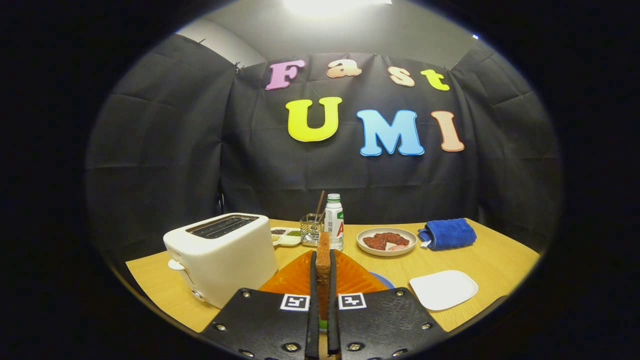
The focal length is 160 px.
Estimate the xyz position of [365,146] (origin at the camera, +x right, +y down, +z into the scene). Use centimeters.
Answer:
(20.6, -23.3, 80.3)

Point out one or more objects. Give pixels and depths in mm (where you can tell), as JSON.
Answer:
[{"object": "white tray", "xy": [442, 289]}, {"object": "small divided dish", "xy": [285, 236], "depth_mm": 578}, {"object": "orange plate", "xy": [295, 277], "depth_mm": 91}, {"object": "rolled blue towel", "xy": [447, 233], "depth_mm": 402}, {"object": "white bottle", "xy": [334, 220], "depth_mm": 473}, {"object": "white toaster", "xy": [222, 255], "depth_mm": 180}]

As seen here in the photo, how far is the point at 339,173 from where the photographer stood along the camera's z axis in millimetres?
819

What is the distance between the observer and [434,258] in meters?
0.360

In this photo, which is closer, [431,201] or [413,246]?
[413,246]

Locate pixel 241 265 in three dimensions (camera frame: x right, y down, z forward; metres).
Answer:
(-0.137, 0.150, 0.213)

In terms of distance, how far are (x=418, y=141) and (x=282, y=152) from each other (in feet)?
2.439

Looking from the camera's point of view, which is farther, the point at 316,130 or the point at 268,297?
the point at 316,130

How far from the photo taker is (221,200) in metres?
0.950

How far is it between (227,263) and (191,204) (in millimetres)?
799

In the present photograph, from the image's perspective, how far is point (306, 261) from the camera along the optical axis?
118mm

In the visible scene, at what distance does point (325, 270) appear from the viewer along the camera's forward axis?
0.106 meters

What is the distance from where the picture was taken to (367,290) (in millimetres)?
74

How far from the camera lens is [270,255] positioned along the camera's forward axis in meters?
0.317

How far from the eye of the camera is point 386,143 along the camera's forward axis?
0.786 meters

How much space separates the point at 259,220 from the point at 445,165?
3.080 ft

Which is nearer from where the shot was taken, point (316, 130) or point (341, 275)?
point (341, 275)

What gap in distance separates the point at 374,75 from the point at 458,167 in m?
0.833
